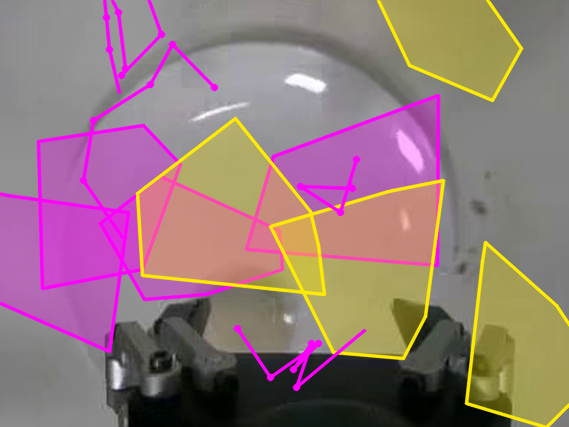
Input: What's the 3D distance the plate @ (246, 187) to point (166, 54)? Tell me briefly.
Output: The distance is about 126mm.
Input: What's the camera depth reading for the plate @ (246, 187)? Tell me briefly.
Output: About 394mm from the camera.
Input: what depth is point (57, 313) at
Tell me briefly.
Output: 384mm or so.
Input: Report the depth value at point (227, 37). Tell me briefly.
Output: Point (227, 37) sits about 387mm away.
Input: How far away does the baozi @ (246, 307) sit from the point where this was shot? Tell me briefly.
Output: Around 401mm.
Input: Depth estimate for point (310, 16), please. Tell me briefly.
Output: 395mm.
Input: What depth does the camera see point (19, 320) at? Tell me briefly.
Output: About 381mm from the camera.
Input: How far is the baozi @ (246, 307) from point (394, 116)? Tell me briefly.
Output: Somewhere around 198mm.
